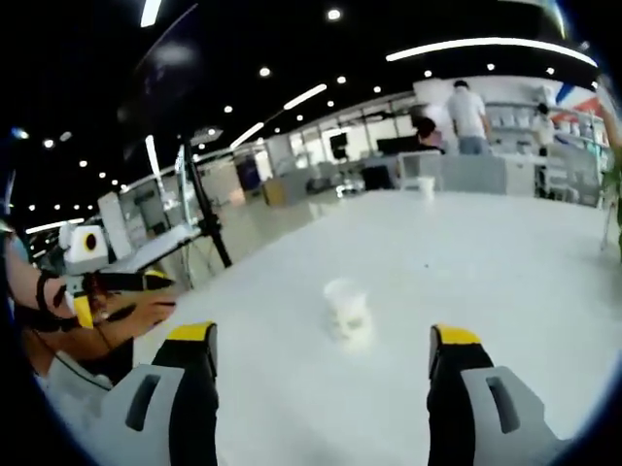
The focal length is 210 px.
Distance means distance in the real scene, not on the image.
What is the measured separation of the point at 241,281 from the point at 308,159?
5324 millimetres

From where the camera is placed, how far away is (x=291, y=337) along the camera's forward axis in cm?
29.0

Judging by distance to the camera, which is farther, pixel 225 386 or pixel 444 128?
pixel 444 128

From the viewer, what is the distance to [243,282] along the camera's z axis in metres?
0.486

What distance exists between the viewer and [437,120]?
2.401 meters

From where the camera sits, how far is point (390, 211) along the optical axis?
727 mm

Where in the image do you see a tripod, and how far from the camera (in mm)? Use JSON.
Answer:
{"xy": [207, 220], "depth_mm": 644}

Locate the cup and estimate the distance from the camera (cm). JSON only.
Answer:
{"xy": [347, 309], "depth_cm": 23.1}

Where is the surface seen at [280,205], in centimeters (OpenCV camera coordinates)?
(-110.6, -83.0, 540.0)

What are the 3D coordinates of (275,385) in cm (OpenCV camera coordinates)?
(-5.9, 19.1, 20.8)

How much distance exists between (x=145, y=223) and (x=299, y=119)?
213.46 inches

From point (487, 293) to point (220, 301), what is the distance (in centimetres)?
54.1

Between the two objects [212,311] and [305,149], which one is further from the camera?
[305,149]

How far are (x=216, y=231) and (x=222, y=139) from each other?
5520 mm

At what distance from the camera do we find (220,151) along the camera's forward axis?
494.6 centimetres

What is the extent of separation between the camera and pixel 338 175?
549.9cm

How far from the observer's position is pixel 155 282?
0.705ft

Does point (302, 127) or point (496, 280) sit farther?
point (302, 127)

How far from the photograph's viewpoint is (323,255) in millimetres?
527
